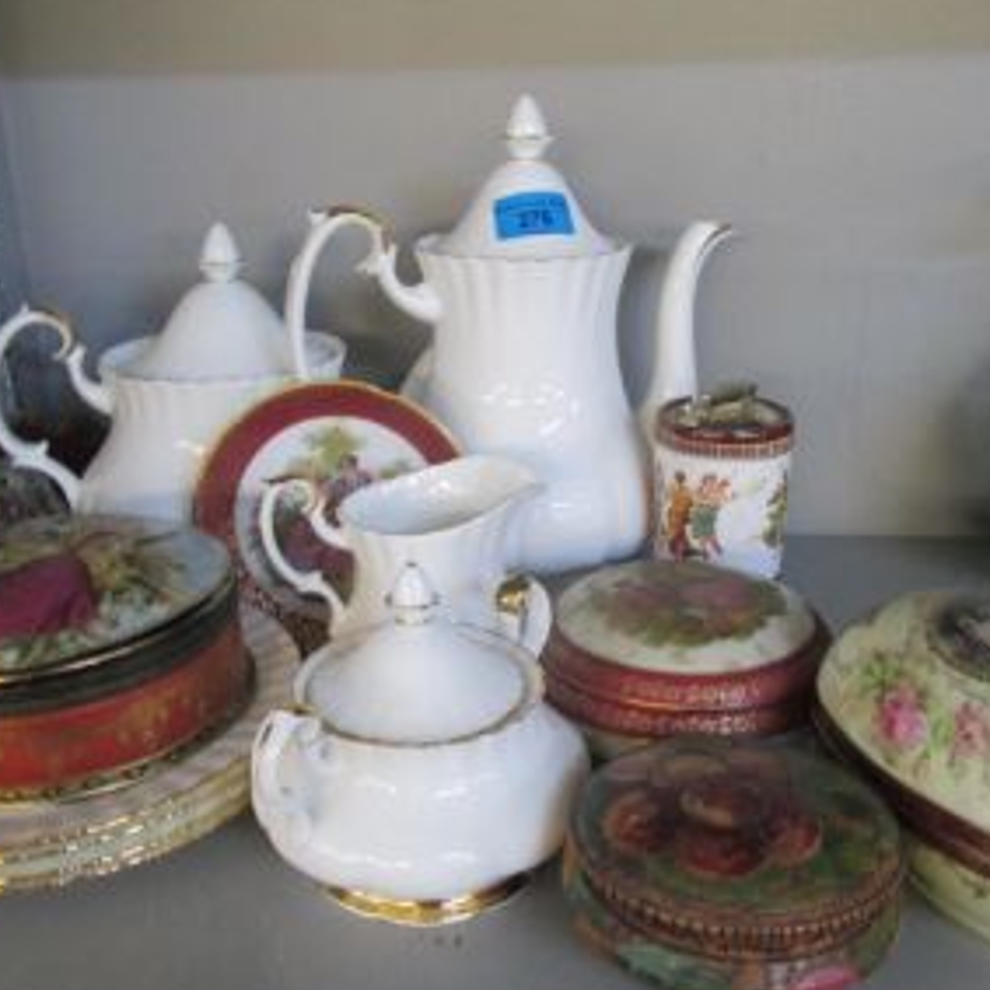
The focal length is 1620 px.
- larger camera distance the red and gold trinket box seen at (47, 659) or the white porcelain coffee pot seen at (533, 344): The white porcelain coffee pot
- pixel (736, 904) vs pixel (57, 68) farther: Pixel (57, 68)
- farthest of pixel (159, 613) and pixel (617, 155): Pixel (617, 155)
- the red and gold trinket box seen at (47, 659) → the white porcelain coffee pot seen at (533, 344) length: 28.9 centimeters
